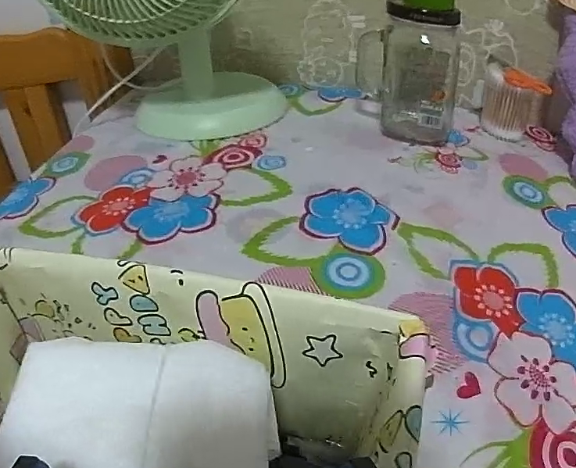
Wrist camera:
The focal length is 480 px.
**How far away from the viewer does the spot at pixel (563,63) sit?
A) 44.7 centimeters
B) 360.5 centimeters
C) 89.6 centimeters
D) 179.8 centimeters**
A

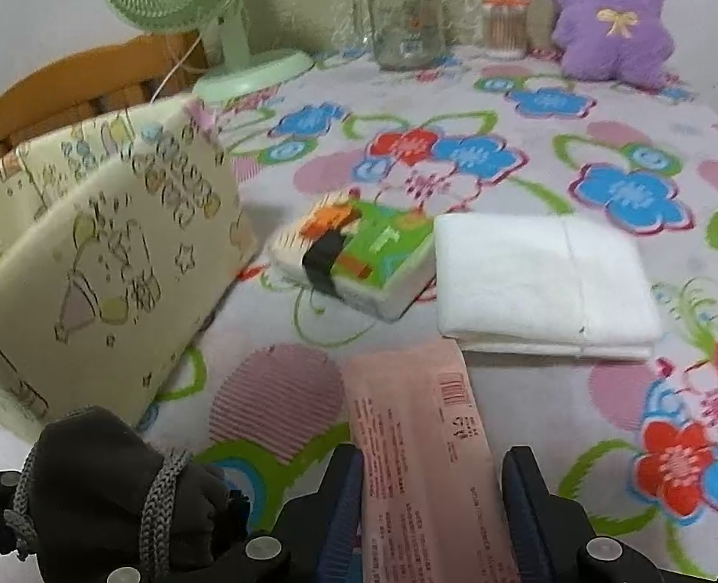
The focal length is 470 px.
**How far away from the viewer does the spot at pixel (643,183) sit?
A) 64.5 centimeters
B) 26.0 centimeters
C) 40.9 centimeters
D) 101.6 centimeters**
B

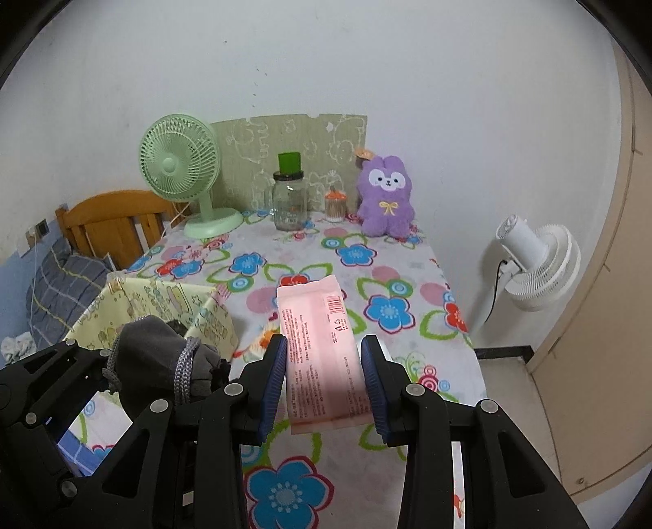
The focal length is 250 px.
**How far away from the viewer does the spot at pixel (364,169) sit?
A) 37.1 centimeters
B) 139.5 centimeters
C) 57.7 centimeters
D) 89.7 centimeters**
C

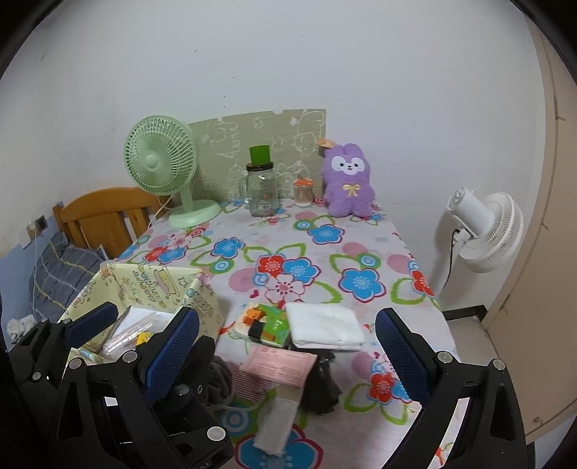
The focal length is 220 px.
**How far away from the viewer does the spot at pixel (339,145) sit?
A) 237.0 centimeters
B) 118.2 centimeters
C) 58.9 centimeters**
C

